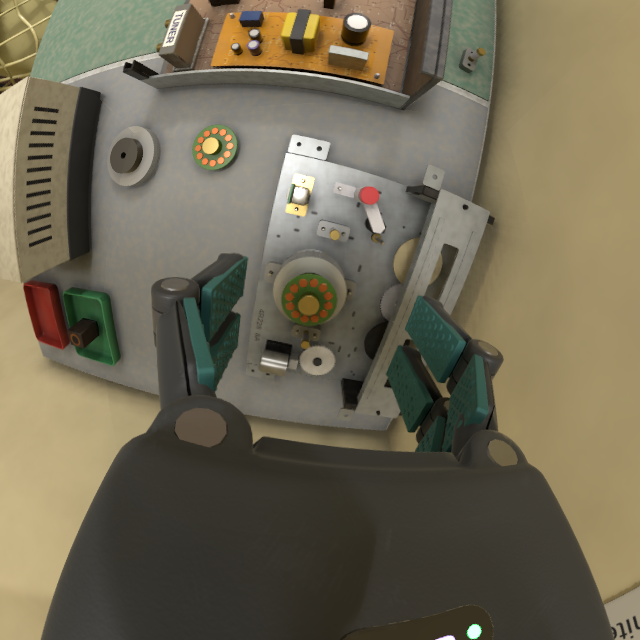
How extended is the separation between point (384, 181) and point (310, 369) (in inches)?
8.18

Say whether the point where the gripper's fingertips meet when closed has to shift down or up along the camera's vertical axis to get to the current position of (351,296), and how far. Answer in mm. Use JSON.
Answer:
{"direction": "up", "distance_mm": 28}

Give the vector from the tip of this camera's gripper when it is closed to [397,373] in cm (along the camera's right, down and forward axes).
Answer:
(3.8, 2.2, 0.9)

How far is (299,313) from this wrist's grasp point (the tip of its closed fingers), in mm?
92

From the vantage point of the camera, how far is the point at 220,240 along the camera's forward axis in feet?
0.812

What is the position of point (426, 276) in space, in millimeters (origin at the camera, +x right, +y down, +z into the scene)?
(87, -36, 212)

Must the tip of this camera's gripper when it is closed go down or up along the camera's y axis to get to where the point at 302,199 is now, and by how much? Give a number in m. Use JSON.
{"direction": "up", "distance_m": 0.100}

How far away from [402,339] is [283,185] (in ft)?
0.566

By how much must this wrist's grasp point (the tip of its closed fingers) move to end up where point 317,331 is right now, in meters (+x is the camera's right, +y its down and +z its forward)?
(-0.005, 0.006, 0.147)

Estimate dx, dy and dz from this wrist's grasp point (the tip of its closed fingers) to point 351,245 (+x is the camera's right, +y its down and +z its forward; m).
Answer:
(0.027, -0.074, 0.117)

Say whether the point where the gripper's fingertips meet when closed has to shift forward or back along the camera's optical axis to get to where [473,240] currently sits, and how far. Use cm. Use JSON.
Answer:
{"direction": "forward", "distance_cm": 6.7}

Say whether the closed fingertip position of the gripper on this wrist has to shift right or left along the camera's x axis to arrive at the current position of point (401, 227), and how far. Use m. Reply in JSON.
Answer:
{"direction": "right", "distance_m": 0.073}

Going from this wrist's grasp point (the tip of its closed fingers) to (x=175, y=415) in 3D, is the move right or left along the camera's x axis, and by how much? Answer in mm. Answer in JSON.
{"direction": "left", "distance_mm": 25}

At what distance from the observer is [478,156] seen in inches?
8.17

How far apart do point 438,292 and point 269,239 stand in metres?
0.177

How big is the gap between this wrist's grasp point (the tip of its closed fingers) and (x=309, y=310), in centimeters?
8.1

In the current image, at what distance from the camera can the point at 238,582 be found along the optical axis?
18 mm

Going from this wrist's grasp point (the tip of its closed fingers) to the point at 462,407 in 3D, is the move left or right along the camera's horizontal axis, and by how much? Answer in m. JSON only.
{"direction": "right", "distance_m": 0.039}

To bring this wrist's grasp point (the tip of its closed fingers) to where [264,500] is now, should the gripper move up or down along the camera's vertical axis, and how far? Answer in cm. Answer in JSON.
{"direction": "down", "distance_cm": 1.6}

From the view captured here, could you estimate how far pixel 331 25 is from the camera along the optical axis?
0.138 metres
